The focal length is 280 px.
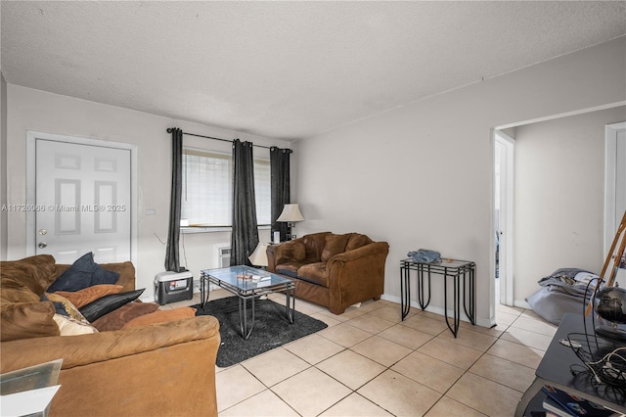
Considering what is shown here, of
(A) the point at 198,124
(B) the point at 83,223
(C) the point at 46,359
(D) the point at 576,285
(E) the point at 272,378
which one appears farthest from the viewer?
(A) the point at 198,124

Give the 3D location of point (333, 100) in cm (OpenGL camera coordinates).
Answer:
(26, 138, -355)

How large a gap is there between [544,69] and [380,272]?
2.81 m

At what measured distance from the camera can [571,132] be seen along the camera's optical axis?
10.7 ft

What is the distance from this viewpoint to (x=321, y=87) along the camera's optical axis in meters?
3.18

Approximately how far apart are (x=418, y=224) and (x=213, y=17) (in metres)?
3.06

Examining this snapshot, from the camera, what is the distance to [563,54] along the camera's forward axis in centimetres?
253

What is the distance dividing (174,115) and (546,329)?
5.34m

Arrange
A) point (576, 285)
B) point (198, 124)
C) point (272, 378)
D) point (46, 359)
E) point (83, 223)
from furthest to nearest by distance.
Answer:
point (198, 124)
point (83, 223)
point (576, 285)
point (272, 378)
point (46, 359)

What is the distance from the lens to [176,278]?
12.6 feet

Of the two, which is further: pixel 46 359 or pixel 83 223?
pixel 83 223

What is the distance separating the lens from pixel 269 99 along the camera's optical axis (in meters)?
3.50

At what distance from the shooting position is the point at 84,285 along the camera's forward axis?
2.35 m

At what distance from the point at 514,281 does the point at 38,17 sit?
17.9 feet

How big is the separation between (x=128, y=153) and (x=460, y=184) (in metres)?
4.35

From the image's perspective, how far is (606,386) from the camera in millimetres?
1143

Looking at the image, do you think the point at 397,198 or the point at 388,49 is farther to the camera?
the point at 397,198

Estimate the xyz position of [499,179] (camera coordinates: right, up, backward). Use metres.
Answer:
(2.56, 0.40, -3.82)

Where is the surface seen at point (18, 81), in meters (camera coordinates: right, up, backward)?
(-3.20, 1.37, -3.01)

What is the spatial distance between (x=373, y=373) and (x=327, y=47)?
2.68 meters

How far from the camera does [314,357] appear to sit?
93.3 inches

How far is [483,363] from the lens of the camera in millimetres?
2256
